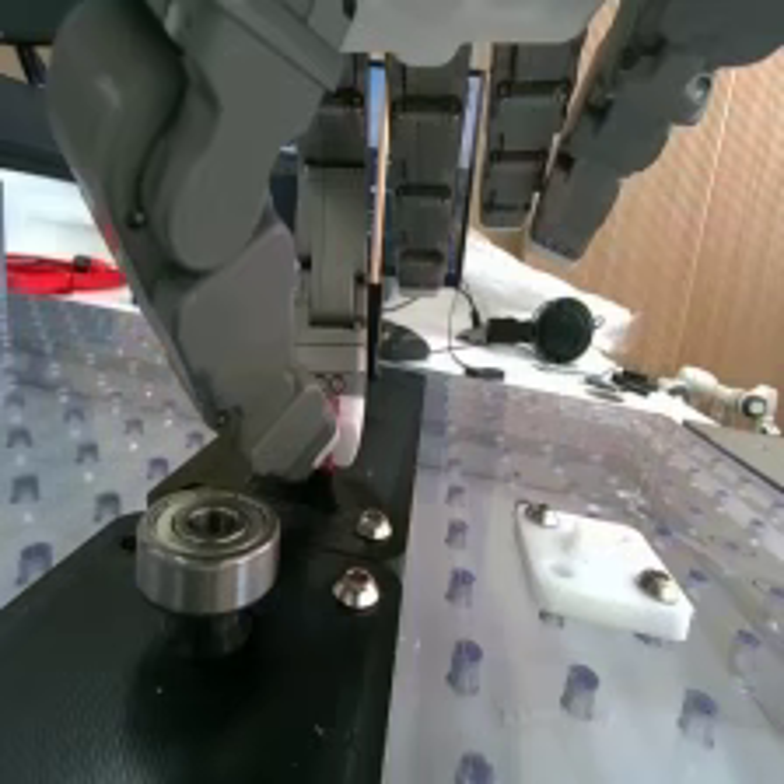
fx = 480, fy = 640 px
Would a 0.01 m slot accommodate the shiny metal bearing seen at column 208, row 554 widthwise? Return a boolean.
false
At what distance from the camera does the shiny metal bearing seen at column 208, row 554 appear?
about 8 cm
